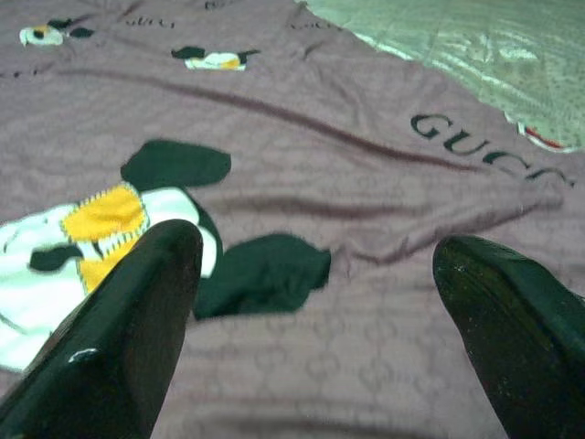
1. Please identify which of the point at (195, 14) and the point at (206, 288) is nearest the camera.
The point at (206, 288) is closest.
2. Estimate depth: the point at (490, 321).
Its depth is about 7.7 cm.
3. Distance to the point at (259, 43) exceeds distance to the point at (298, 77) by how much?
The gap is 9.9 cm.
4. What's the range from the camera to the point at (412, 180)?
I'd estimate 32.8 cm.
